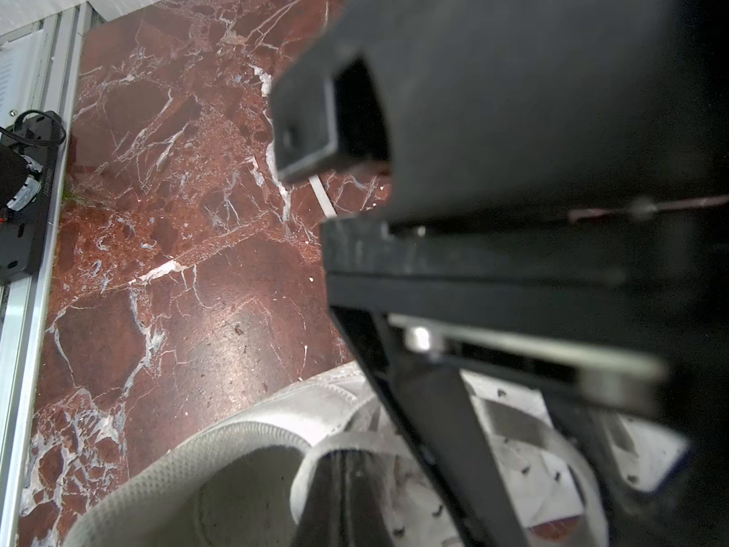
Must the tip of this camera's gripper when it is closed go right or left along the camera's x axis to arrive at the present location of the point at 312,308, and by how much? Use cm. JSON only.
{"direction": "left", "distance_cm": 3.1}

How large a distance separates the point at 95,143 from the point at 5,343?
0.682ft

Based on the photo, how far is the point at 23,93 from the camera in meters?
0.363

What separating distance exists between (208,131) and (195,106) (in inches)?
1.69

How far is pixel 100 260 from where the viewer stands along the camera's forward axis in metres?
0.264

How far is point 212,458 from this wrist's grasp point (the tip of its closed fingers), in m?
0.063

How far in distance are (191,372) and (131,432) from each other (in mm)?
56

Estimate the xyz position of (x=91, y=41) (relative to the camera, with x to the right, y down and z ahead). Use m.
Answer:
(-0.373, -0.297, 0.389)

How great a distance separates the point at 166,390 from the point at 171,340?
0.116 feet

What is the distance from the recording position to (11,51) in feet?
1.308

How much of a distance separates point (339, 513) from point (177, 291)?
237mm

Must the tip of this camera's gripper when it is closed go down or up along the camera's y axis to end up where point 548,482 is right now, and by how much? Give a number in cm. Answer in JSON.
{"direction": "down", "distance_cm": 2.1}

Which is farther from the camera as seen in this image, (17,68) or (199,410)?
(17,68)

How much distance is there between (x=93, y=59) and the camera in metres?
0.374

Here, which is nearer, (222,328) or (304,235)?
(222,328)

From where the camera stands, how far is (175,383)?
21.9 centimetres

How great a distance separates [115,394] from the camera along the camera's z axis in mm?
220

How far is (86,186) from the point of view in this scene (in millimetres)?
298

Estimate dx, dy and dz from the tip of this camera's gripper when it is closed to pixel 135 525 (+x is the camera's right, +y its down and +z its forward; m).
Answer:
(-0.075, 0.036, 0.012)

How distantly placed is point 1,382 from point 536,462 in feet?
1.260

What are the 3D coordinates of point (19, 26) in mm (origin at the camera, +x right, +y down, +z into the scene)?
(-519, -349, 419)

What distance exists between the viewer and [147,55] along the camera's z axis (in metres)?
0.361

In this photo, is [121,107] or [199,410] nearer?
[199,410]

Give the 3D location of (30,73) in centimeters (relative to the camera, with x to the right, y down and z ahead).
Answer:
(-44.9, -25.3, 37.6)

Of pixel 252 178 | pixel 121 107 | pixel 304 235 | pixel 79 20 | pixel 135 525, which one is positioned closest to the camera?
pixel 135 525

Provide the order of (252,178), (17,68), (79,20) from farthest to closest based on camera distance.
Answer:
(79,20) > (17,68) > (252,178)

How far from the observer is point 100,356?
23.1cm
